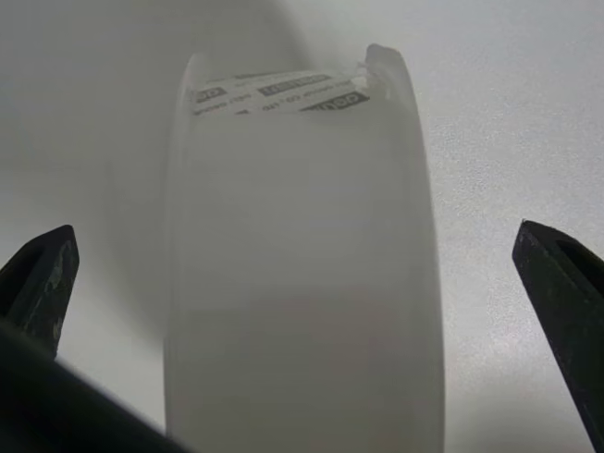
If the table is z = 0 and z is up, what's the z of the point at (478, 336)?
approximately 0.000 m
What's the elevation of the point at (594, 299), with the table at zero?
approximately 0.078 m
